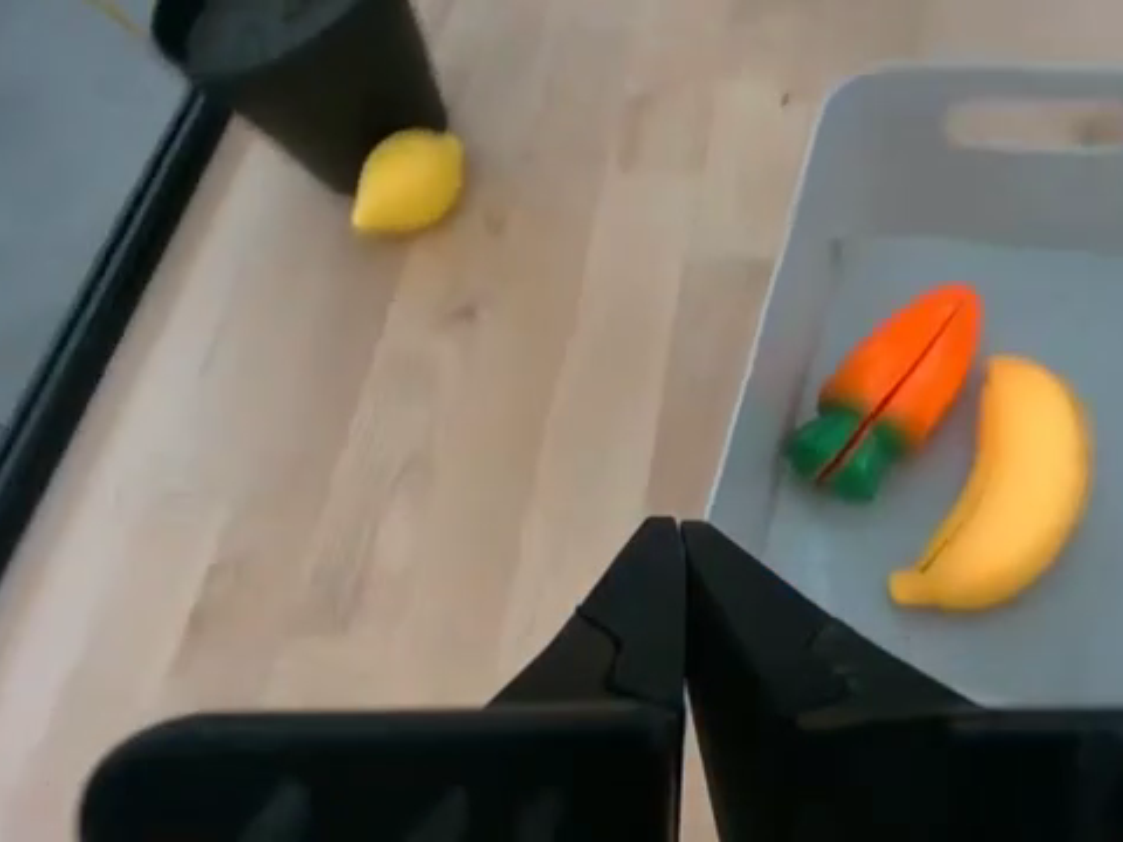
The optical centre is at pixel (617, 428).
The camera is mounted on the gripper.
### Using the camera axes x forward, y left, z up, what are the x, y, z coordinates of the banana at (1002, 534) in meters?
(0.229, -0.117, -0.032)

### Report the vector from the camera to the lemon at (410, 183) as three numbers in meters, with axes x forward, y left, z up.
(0.352, 0.096, 0.114)

